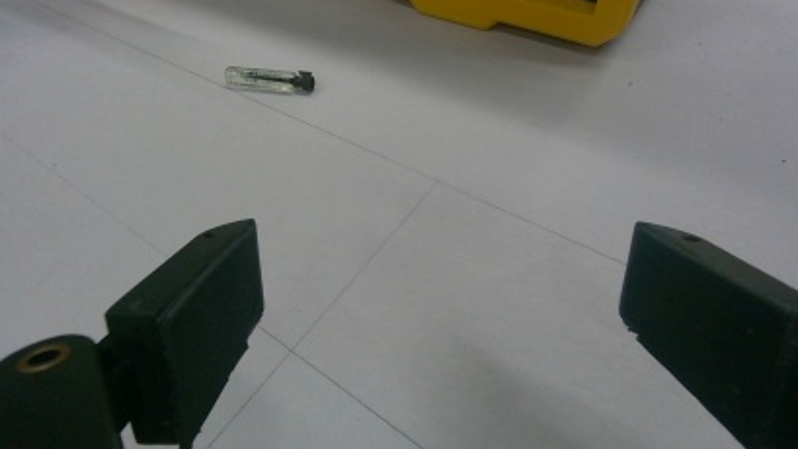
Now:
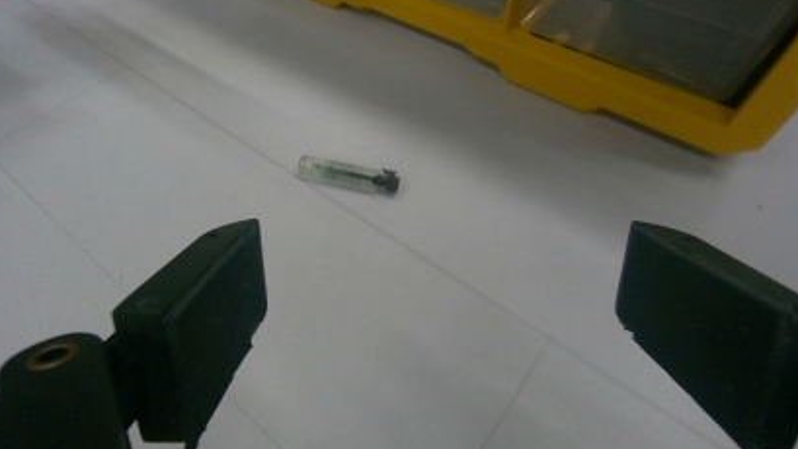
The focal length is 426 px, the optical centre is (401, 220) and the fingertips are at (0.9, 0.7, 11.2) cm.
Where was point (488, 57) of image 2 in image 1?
out of view
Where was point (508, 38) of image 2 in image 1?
out of view
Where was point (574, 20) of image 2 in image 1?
out of view
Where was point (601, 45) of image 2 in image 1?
out of view
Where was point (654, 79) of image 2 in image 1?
out of view
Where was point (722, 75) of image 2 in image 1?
out of view
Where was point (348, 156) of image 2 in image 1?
[268, 63]
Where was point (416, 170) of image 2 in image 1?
[332, 76]
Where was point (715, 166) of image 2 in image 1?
[593, 59]
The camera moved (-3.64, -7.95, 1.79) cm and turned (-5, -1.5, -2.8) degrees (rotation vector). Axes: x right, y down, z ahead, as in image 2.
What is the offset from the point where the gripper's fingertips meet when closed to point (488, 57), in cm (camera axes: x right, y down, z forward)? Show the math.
Match in image 1: out of view, so can't triangulate
Depth ~ 25.0 cm
Right of the camera = (x - centre x) * depth / focal length = (488 - 401) * 25.0 / 426 = 5.1 cm
Down from the camera = (y - centre y) * depth / focal length = (57 - 220) * 25.0 / 426 = -9.6 cm
Offset = (right, down, depth) - fingertips = (5.1, -9.6, 25.0) - (0.9, 0.7, 11.2) = (4.2, -10.3, 13.8) cm
If I closed now, would that point be between the fingertips? no
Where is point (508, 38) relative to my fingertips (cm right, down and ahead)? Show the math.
Match in image 1: out of view, so can't triangulate
Depth ~ 23.7 cm
Right of the camera = (x - centre x) * depth / focal length = (508 - 401) * 23.7 / 426 = 6.0 cm
Down from the camera = (y - centre y) * depth / focal length = (38 - 220) * 23.7 / 426 = -10.1 cm
Offset = (right, down, depth) - fingertips = (6.0, -10.1, 23.7) - (0.9, 0.7, 11.2) = (5.1, -10.8, 12.5) cm
If I closed now, would that point be between the fingertips? no
